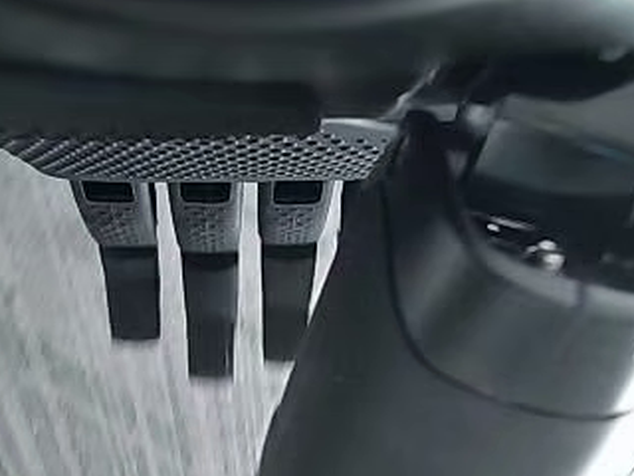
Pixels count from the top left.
Input: how far the spot at pixel (x=8, y=405) from the spot at pixel (x=105, y=163)
(Unit: centimetres)
Output: 77 cm
Input: Which object lies further away from the lens, the spot at pixel (x=8, y=405) or the spot at pixel (x=434, y=171)?
Output: the spot at pixel (x=8, y=405)
Input: Which of the spot at pixel (x=105, y=163) and the spot at pixel (x=105, y=48) is at the front, depth-wise?
Output: the spot at pixel (x=105, y=48)
Input: Distance of the spot at pixel (x=474, y=110) relative to the spot at pixel (x=54, y=401)? (Unit: centimetres)
Output: 83 cm
Input: At what distance from the camera does the spot at pixel (x=474, y=110) appear? (Unit: centimetres)
Output: 6 cm
Input: Depth reading at the spot at pixel (x=351, y=165)? (Unit: centimetres)
Output: 8 cm
Input: What's the depth of the spot at pixel (x=54, y=401) in this frame? (Unit: centimetres)
Output: 76 cm
Input: dist the spot at pixel (x=105, y=48) to the spot at pixel (x=434, y=171)? (Unit: centimetres)
Output: 3 cm
